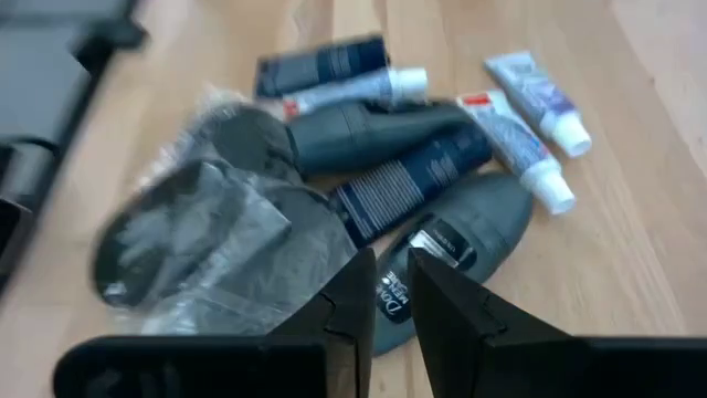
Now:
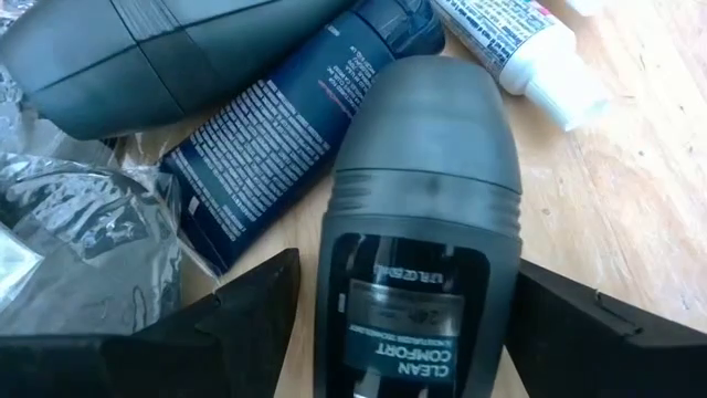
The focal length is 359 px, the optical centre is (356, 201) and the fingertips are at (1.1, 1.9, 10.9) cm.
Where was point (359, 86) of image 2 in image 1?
[445, 171]
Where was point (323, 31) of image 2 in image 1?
[431, 143]
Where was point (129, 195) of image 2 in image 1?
[322, 206]
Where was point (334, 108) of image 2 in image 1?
[431, 181]
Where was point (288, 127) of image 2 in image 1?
[406, 186]
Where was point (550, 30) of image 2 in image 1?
[547, 161]
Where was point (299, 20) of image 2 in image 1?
[420, 135]
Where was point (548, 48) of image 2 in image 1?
[545, 170]
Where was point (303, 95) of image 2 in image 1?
[416, 171]
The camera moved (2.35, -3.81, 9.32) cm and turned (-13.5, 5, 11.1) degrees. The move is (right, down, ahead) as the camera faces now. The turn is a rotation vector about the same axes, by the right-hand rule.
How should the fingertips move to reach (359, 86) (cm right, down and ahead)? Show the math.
In image 1: (445, 171)
Lens distortion: small
Corrected for the turn = (445, 171) rotated by (13.5, -5, -11.1) degrees = (400, 70)
Shift in x = 400 - 359 = 41 px
Pixels from centre = 400 - 356 = 44 px
Depth = (focal length * move right - pixels from centre * move ahead) / shift = (359 * 2.35 - 44 * 9.32) / 41 = (843.65 - 410.08) / 41 = 433.57 / 41 = 10.6 cm
Right of the camera = (x - centre x) * depth / focal length = (359 - 356) * 10.6 / 359 = 0.1 cm
Down from the camera = (y - centre y) * depth / focal length = (86 - 201) * 10.6 / 359 = -3.4 cm
Offset = (right, down, depth) - fingertips = (0.1, -3.4, 10.6) - (1.1, 1.9, 10.9) = (-1.0, -5.3, -0.3) cm
Between the fingers? no
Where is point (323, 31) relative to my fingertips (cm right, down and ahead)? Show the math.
In image 1: (431, 143)
Lens distortion: small
Corrected for the turn = (431, 143) rotated by (13.5, -5, -11.1) degrees = (381, 41)
Shift in x = 381 - 323 = 58 px
Pixels from centre = 381 - 356 = 25 px
Depth = (focal length * move right - pixels from centre * move ahead) / shift = (359 * 2.35 - 25 * 9.32) / 58 = (843.65 - 233) / 58 = 610.65 / 58 = 10.5 cm
Right of the camera = (x - centre x) * depth / focal length = (323 - 356) * 10.5 / 359 = -1.0 cm
Down from the camera = (y - centre y) * depth / focal length = (31 - 201) * 10.5 / 359 = -5.0 cm
Offset = (right, down, depth) - fingertips = (-1.0, -5.0, 10.5) - (1.1, 1.9, 10.9) = (-2.1, -6.9, -0.4) cm
Between the fingers? no
